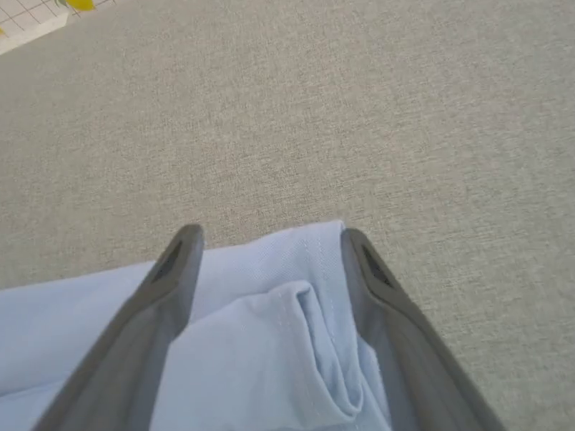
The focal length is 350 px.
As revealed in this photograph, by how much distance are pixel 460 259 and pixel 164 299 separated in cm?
14.5

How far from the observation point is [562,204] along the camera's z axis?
17.6cm

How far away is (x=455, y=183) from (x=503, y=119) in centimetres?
4.8

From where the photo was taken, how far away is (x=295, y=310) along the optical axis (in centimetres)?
15.7

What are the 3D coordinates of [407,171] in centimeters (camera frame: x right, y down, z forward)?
(6.4, -2.3, 19.3)

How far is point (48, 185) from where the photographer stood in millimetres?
242

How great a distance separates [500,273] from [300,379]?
103mm

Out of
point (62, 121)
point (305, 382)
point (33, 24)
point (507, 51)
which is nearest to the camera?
point (305, 382)

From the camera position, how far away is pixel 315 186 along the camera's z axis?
19.8 cm

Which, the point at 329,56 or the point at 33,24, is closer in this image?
the point at 329,56

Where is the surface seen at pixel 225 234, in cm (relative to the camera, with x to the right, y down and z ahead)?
(-3.5, 1.1, 19.8)

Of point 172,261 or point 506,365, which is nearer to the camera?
point 172,261

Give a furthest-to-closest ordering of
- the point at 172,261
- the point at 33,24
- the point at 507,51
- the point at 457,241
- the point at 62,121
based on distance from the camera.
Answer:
the point at 33,24 → the point at 62,121 → the point at 507,51 → the point at 457,241 → the point at 172,261

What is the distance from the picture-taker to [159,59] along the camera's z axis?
0.273 metres

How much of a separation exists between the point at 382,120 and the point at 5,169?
0.936ft

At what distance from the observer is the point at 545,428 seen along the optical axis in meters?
0.148

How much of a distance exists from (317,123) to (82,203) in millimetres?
164

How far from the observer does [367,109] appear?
0.211m

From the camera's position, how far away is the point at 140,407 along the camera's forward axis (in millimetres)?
64

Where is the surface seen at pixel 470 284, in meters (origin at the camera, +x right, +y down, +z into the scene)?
(0.084, 0.031, 0.170)

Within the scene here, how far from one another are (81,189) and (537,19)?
31.2 cm

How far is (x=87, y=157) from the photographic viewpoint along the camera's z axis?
24.4 cm

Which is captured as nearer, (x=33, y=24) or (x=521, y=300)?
(x=521, y=300)
